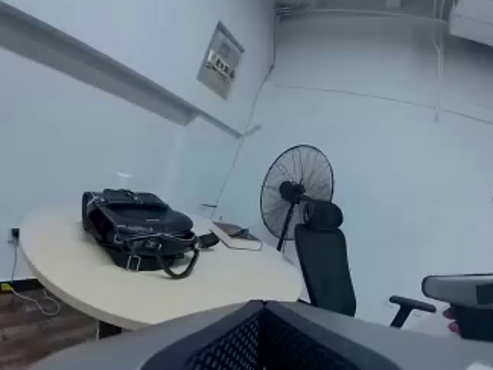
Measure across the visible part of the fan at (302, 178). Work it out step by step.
Physical span: about 72.8 cm
Edges: (263, 220), (324, 156)
Span in the image = sqrt((324 - 263)^2 + (220 - 156)^2) = 88 px
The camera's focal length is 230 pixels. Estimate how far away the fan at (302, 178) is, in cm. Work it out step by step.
Depth = focal length * physical span / span in the image = 230 * 72.8 / 88 = 190.3 cm
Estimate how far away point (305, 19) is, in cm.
227.6
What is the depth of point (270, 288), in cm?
62.6
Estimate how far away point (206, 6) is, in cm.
144.5
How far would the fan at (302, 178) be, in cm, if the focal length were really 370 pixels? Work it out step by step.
Depth = focal length * physical span / span in the image = 370 * 72.8 / 88 = 306.1 cm
